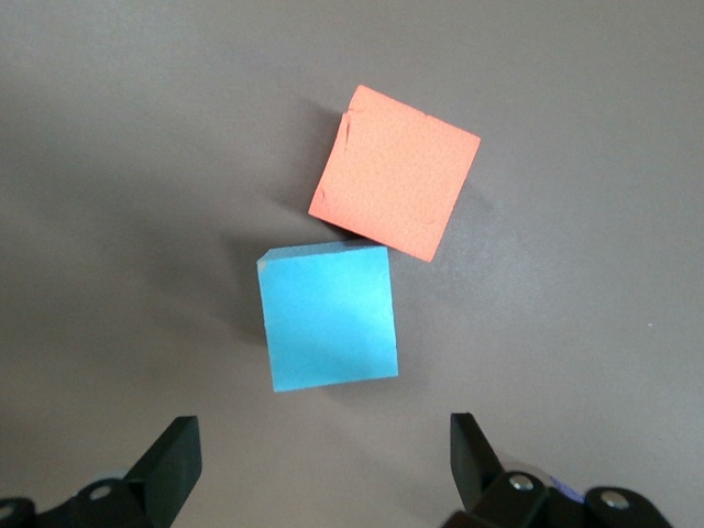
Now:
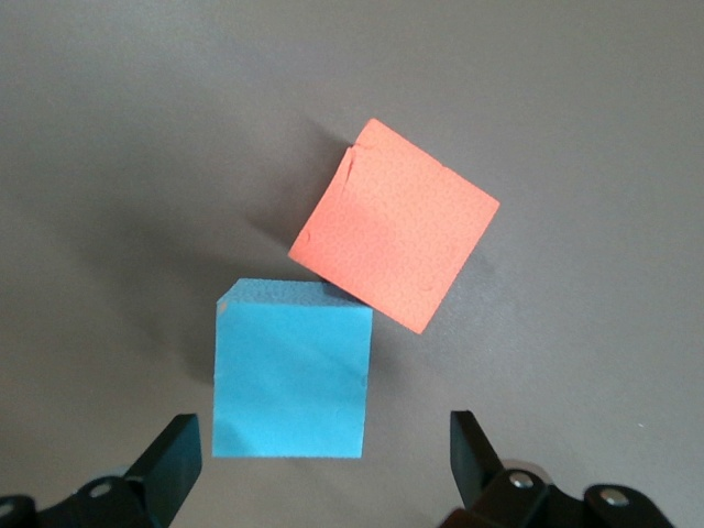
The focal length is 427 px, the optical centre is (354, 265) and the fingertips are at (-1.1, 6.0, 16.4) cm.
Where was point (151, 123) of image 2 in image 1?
[171, 128]
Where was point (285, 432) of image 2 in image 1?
[332, 363]
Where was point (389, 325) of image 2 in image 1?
[405, 261]
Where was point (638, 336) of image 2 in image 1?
[635, 244]
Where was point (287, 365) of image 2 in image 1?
[323, 306]
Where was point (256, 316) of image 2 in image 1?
[291, 268]
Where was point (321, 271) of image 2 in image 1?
[338, 221]
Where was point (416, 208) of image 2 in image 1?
[409, 155]
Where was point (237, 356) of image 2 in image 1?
[280, 305]
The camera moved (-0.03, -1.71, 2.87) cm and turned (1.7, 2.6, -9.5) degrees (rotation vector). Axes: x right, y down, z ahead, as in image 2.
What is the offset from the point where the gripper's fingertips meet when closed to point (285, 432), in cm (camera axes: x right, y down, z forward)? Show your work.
Match in image 1: (332, 363)
Lens distortion: small
Corrected for the turn = (332, 363) rotated by (-1.7, -2.6, 9.5) degrees = (295, 370)
Shift in y = 370 - 432 = -62 px
Pixels from centre = 370 - 265 = 105 px
Depth = (focal length · move down - pixels from centre · move ahead) / shift = (427 · (-1.71) - 105 · 2.87) / (-62) = (-730.17 - 301.35) / (-62) = -1031.52 / (-62) = 16.6 cm
Right of the camera = (x - centre x) · depth / focal length = (285 - 354) · 16.6 / 427 = -2.7 cm
Down from the camera = (y - centre y) · depth / focal length = (432 - 265) · 16.6 / 427 = 6.5 cm
From the fingertips = (right, down, depth) - fingertips = (-2.7, 6.5, 16.6) - (-1.1, 6.0, 16.4) = (-1.6, 0.5, 0.2) cm
Is that point where the fingertips would close? yes
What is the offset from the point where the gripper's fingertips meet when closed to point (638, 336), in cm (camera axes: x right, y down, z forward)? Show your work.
Match in image 1: (635, 244)
Lens distortion: small
Corrected for the turn = (635, 244) rotated by (-1.7, -2.6, 9.5) degrees = (607, 301)
Shift in y = 301 - 336 = -35 px
Pixels from centre = 301 - 265 = 36 px
Depth = (focal length · move down - pixels from centre · move ahead) / shift = (427 · (-1.71) - 36 · 2.87) / (-35) = (-730.17 - 103.32) / (-35) = -833.49 / (-35) = 23.8 cm
Right of the camera ≈ 16.0 cm
Down from the camera ≈ 4.0 cm
From the fingertips = (right, down, depth) - fingertips = (16.0, 4.0, 23.8) - (-1.1, 6.0, 16.4) = (17.1, -2.0, 7.4) cm
Is that point where the fingertips would close? no
